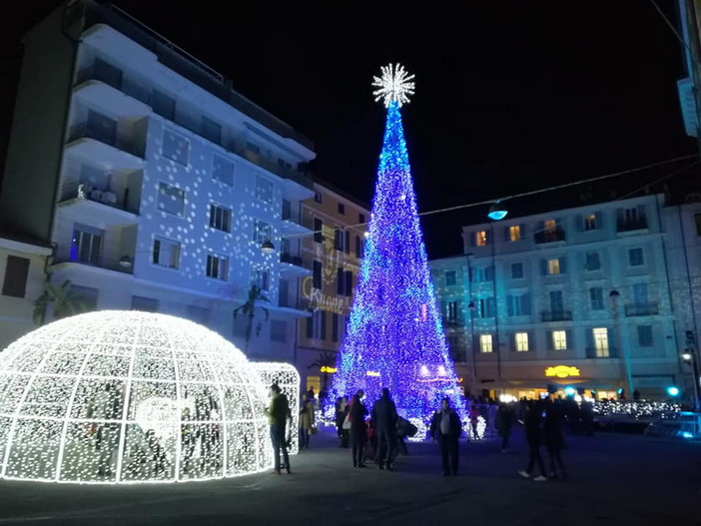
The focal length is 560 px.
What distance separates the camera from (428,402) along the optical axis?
19.9 meters

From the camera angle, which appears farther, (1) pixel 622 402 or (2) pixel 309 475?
(1) pixel 622 402

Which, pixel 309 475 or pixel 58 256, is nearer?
pixel 309 475

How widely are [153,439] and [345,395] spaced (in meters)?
11.1

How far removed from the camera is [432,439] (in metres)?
19.9

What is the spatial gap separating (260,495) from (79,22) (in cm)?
2530

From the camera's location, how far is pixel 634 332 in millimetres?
39781

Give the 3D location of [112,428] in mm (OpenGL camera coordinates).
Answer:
(-4422, -3078, -10320)

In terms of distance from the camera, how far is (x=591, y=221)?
4341cm

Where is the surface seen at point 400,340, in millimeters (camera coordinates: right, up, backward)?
(1832, -2829, -20188)

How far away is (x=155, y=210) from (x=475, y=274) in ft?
95.0

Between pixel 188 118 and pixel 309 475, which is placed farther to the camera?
pixel 188 118

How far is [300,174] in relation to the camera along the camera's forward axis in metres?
37.7

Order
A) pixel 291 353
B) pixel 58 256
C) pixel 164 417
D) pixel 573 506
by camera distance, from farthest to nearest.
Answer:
pixel 291 353 > pixel 58 256 > pixel 164 417 > pixel 573 506

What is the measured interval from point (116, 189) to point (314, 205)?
1739cm

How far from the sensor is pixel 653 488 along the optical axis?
416 inches

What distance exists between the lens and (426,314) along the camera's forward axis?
68.2ft

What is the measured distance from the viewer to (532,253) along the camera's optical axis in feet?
148

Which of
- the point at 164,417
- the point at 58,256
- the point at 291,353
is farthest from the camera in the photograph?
the point at 291,353

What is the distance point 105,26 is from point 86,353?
19681mm

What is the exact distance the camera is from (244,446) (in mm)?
11867

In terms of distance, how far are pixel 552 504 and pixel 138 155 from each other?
79.9 feet

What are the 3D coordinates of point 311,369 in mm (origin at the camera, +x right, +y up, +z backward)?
(-2746, -7437, -38688)
